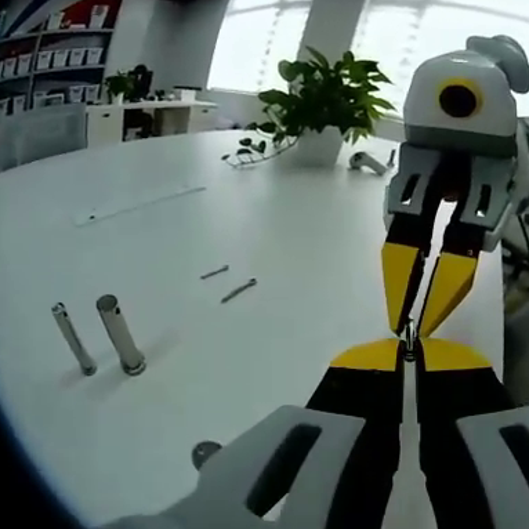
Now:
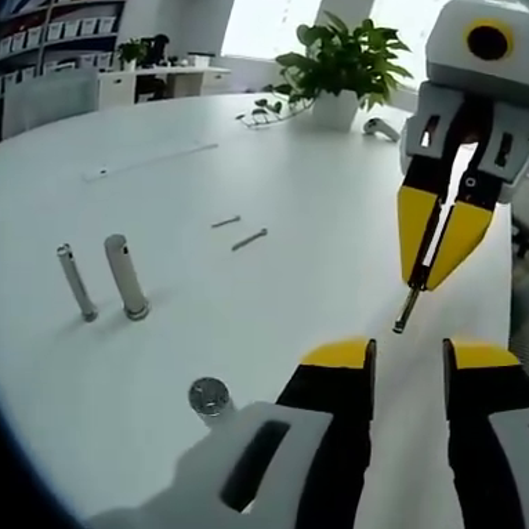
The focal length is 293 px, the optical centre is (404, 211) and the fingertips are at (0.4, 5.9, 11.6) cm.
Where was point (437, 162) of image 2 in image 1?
[418, 218]
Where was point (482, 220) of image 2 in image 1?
[468, 268]
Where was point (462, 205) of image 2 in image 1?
[447, 255]
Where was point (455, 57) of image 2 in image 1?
[429, 117]
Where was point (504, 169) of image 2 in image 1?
[486, 217]
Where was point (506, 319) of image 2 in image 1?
[499, 354]
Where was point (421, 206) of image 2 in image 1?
[404, 261]
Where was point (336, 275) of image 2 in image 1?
[325, 324]
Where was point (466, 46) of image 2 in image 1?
[438, 106]
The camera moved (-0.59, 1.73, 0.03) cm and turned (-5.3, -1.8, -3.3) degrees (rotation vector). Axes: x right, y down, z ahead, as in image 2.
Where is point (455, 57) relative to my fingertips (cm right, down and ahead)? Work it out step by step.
Match in image 1: (429, 117)
Lens distortion: too large to triangulate
Estimated depth ≈ 15.3 cm
Right of the camera ≈ 3.0 cm
Down from the camera ≈ -9.0 cm
Offset = (right, down, depth) - fingertips = (3.0, -9.0, 15.3) - (0.4, 5.9, 11.6) = (2.6, -14.9, 3.7) cm
Between the fingers? no
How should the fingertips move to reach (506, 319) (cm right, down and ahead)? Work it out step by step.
Match in image 1: (499, 354)
Lens distortion: too large to triangulate
Estimated depth ≈ 27.9 cm
Right of the camera ≈ 10.7 cm
Down from the camera ≈ 11.3 cm
Offset = (right, down, depth) - fingertips = (10.7, 11.3, 27.9) - (0.4, 5.9, 11.6) = (10.3, 5.4, 16.3) cm
Between the fingers? no
